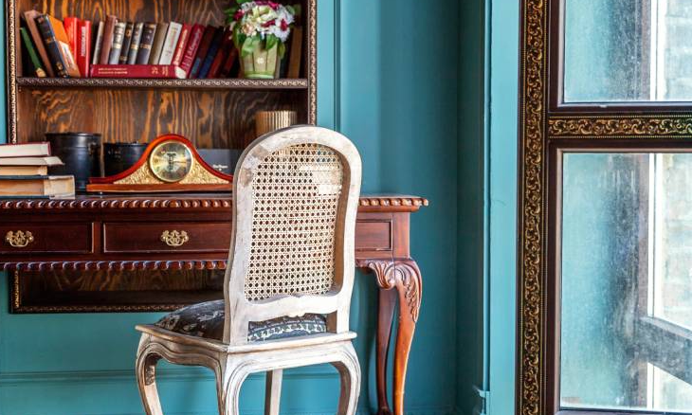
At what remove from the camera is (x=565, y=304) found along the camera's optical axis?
2.64 metres

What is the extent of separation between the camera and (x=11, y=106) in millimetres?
2964

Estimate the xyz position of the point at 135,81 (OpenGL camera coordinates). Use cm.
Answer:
(-70, 42, -294)

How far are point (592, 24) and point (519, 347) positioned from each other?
984 mm

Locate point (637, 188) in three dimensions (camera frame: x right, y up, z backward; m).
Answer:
(0.84, 0.06, -2.57)

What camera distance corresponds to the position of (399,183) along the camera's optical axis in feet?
10.3

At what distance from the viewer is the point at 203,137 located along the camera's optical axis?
10.4 ft

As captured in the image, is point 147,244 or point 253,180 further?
point 147,244

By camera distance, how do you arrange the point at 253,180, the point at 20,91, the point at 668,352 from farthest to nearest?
the point at 20,91 > the point at 668,352 > the point at 253,180

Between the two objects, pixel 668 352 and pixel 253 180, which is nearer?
pixel 253 180

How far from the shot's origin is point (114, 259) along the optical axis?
258cm

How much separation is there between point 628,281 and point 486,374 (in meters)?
0.51

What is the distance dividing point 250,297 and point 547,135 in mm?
1016

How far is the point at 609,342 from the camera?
2.61 metres

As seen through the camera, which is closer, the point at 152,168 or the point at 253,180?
the point at 253,180

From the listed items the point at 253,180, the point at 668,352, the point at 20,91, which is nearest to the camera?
the point at 253,180

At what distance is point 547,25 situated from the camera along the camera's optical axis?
2602 millimetres

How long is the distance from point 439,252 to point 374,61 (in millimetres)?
713

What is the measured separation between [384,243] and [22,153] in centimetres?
111

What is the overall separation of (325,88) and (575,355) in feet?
4.06

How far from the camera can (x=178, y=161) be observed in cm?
284

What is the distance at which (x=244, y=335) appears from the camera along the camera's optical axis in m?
2.21

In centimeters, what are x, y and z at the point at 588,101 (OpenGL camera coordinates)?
(70, 31, -257)
